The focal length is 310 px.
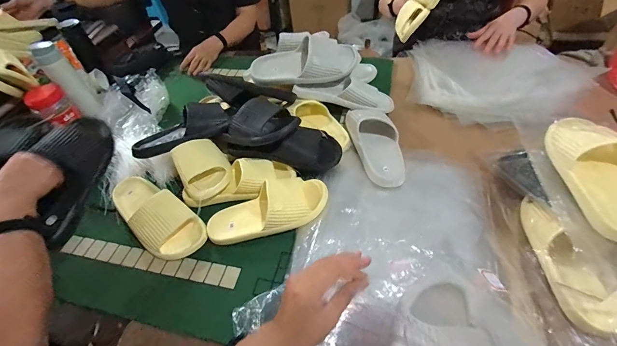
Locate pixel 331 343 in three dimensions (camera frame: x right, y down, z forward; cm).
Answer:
(3.4, 25.5, 45.6)

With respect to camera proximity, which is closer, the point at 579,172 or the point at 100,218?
the point at 579,172

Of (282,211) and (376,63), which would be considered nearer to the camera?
(282,211)

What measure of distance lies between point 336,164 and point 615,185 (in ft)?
1.46

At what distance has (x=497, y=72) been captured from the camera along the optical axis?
785 mm

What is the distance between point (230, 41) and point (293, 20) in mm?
1285

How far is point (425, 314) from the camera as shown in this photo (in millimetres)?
334

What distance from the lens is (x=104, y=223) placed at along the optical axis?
0.66m

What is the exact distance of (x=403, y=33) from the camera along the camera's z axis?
34.69 inches

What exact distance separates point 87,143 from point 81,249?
21.7 centimetres

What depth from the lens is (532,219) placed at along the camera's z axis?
21.05 inches

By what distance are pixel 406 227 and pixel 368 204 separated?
8.4 cm

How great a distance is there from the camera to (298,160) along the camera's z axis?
658 mm

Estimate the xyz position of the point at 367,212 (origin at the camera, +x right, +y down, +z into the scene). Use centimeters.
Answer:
(11.3, 7.5, 58.8)

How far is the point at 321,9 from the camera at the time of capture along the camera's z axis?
223.0 cm

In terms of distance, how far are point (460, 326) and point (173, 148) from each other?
616 mm

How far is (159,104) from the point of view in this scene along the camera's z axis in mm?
877

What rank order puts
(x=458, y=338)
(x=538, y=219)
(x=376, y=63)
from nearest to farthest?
(x=458, y=338) → (x=538, y=219) → (x=376, y=63)

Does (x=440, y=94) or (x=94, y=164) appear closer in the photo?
(x=94, y=164)

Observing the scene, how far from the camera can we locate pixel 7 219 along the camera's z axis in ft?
1.50

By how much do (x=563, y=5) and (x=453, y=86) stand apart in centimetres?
156.8

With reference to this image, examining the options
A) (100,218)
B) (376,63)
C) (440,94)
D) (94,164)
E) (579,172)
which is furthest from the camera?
(376,63)

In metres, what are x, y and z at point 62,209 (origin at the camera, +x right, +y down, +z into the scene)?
(-0.451, 0.067, 0.562)
